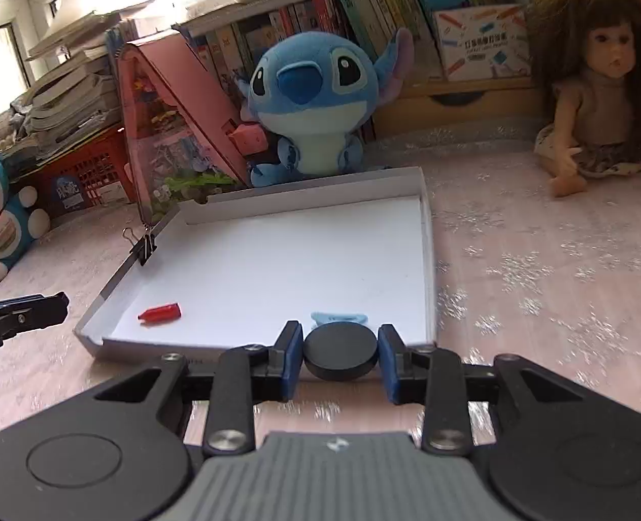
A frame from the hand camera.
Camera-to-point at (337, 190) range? 401 mm
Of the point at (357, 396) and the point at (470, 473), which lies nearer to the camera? the point at (470, 473)
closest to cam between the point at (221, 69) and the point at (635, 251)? the point at (635, 251)
